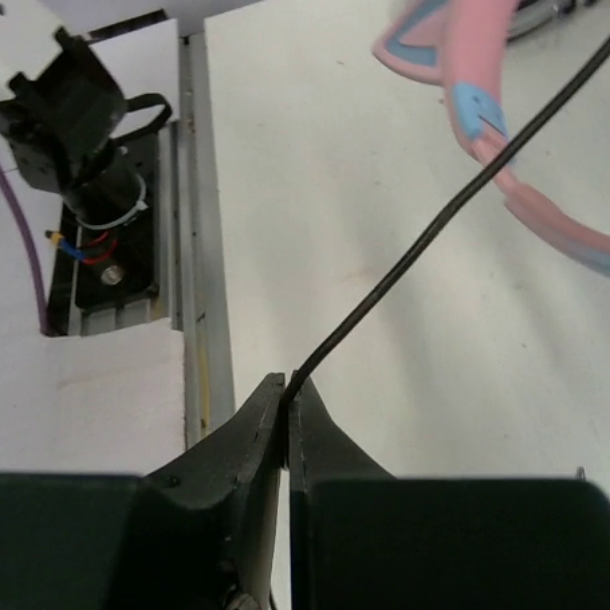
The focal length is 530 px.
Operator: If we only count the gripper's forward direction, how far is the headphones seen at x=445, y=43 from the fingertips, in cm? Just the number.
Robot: 11.8
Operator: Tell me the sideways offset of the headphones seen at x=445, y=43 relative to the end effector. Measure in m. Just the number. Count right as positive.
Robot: 0.054
